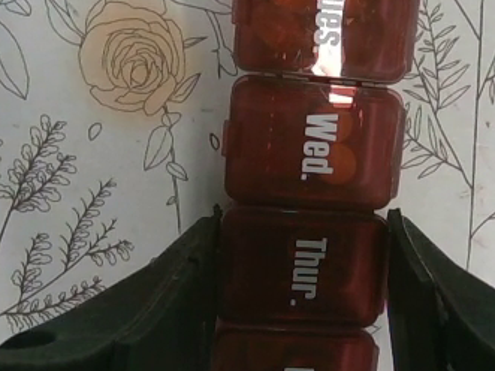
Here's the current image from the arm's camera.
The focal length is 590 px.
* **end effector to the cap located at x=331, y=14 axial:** 2.3 cm
